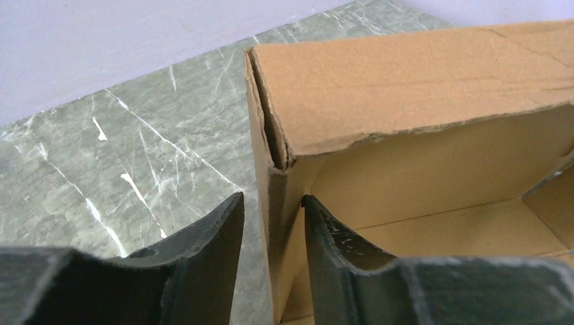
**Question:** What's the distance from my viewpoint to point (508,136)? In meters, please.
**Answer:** Close to 0.190m.

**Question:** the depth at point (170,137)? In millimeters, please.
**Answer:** Around 332mm.

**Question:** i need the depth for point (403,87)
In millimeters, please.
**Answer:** Looks like 101mm.

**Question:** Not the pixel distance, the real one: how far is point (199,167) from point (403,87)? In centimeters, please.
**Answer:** Looks like 24.5cm.

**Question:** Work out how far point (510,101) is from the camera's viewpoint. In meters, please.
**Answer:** Point (510,101) sits about 0.097m away.

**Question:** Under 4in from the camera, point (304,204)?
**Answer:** No.

